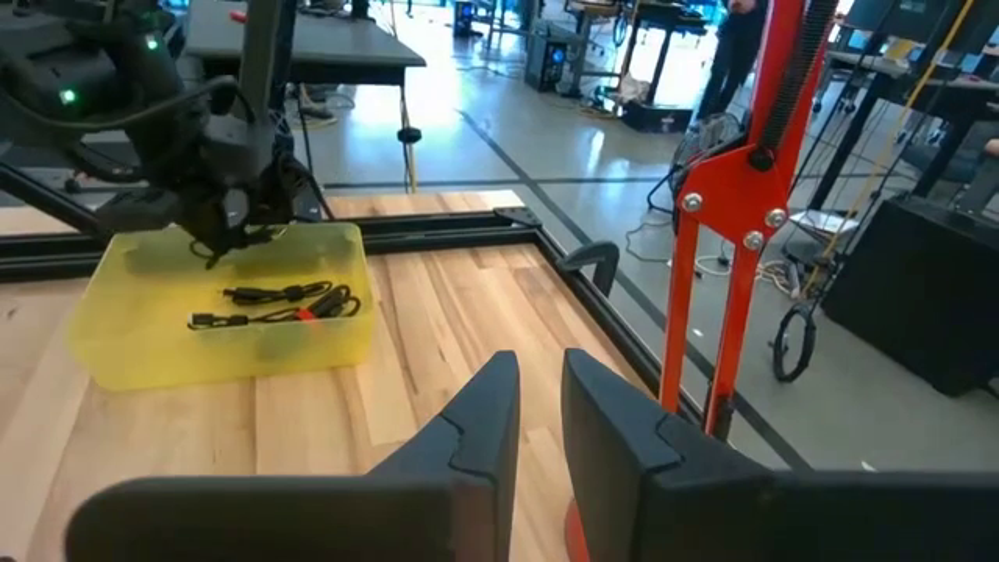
To grasp the yellow tray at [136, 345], the jaws have to slide left.
Judging by eye, the yellow tray is 16.5 inches from the camera.
